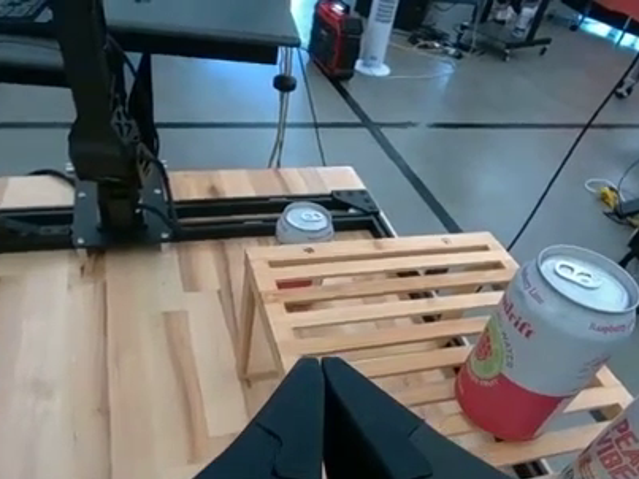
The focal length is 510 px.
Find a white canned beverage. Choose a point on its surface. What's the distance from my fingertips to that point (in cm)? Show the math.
Where the fingertips would meet: at (324, 376), depth ≈ 10.9 cm
White canned beverage: at (563, 318), depth ≈ 26.9 cm
Ahead = object depth − fingertip depth = 26.9 − 10.9 = 16.0 cm
Right of the fingertips ≈ 14.3 cm
Down from the fingertips ≈ -0.3 cm
Distance = √(ahead² + right² + down²) = √(16.0² + 14.3² + (-0.3)²) = 21.5 cm
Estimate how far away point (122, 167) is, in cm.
61.3
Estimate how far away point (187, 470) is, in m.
0.478
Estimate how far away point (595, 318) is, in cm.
26.4
